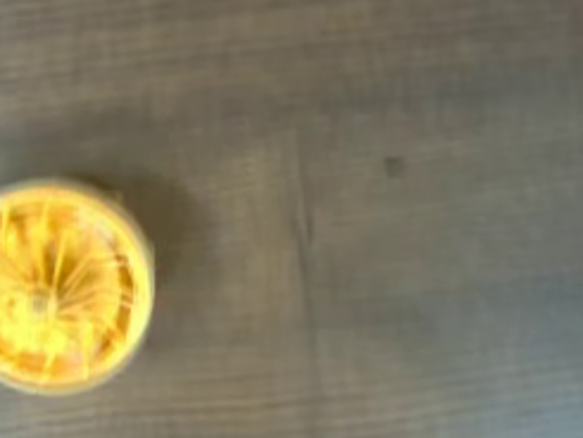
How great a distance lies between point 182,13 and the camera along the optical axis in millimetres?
200

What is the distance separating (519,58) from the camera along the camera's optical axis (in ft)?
0.703

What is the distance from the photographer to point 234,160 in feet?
0.681

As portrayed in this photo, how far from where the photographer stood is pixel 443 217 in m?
0.218

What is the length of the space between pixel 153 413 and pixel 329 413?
5.0 cm

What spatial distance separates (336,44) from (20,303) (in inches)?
4.13

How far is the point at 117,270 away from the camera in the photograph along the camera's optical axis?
18.4cm

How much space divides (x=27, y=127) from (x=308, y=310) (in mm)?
91

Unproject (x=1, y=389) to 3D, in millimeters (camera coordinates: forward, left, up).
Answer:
(208, 82, -48)

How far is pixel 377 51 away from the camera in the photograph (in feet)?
0.685

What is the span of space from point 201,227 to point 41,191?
4.7 centimetres

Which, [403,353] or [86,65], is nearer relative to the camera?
[86,65]

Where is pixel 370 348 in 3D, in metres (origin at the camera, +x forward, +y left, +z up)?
(0.221, -0.021, -0.036)

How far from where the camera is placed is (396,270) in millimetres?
219

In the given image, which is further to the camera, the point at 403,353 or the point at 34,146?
the point at 403,353

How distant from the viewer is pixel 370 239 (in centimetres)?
21.6

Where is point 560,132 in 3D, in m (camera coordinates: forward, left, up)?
(0.219, -0.070, 0.023)

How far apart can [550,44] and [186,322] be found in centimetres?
12.1

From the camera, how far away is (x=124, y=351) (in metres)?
0.187

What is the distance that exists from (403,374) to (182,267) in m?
0.069
